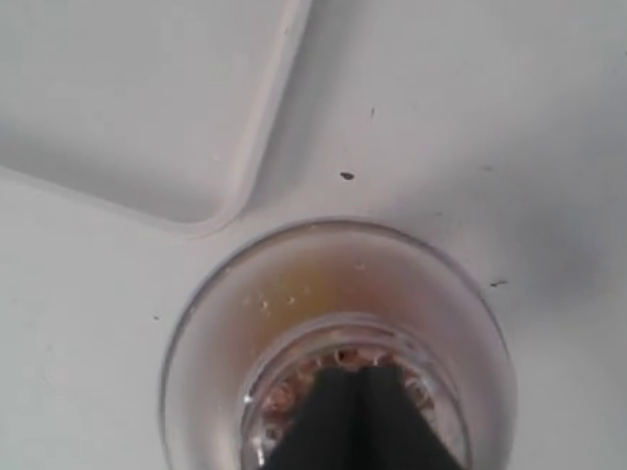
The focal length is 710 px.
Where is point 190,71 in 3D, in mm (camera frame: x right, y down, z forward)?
(-57, -76, 335)

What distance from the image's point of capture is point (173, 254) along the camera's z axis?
13.02 inches

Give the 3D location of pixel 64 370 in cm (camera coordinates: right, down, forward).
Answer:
(-11.1, 6.0, 32.8)

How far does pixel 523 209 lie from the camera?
33.0 centimetres

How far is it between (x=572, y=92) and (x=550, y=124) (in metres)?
0.02

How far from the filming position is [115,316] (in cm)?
32.9

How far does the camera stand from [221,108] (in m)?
0.33

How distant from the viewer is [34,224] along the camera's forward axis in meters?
0.33

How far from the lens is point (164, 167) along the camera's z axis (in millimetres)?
333

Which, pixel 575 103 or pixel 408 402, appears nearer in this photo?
pixel 408 402

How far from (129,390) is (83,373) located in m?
0.02

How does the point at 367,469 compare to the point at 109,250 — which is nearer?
the point at 367,469

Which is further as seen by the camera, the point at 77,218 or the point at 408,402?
the point at 77,218

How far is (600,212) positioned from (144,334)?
0.713 feet

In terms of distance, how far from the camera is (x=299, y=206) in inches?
13.05

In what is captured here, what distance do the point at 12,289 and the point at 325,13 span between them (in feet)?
0.63

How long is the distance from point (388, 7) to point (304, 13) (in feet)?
0.13

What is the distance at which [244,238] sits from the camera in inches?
13.07

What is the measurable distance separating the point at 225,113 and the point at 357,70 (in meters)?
0.07

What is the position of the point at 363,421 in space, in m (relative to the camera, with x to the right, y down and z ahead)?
(0.007, 0.025, 0.097)

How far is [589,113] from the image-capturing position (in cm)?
33.2
